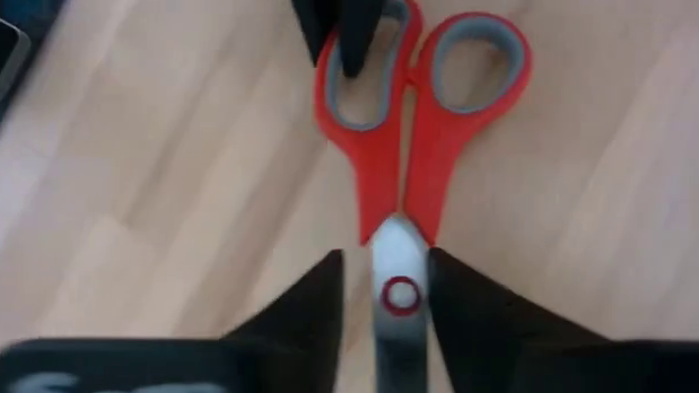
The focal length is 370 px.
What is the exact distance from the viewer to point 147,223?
176mm

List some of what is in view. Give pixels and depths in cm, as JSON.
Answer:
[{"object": "pivot screw", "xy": [400, 294], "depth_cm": 9.2}]

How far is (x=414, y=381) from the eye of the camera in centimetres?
9.2

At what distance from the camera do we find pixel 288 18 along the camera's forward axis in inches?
6.70

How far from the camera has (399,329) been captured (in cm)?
9.1

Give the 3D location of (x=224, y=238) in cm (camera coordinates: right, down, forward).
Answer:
(-5.6, 1.9, 16.3)

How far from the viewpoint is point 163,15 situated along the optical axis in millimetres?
191

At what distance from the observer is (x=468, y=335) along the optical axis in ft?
0.246

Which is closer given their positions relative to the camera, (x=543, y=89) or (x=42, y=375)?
(x=42, y=375)

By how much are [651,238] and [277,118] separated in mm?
149

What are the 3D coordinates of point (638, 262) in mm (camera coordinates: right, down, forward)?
(97, 22, 121)

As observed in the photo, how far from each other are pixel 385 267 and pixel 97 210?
0.546 ft

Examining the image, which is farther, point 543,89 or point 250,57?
point 250,57

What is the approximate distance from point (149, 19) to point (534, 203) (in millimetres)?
208

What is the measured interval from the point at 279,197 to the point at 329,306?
0.092 m

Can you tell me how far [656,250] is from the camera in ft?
0.396

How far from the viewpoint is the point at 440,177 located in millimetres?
120

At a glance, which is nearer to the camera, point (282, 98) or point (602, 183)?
point (602, 183)
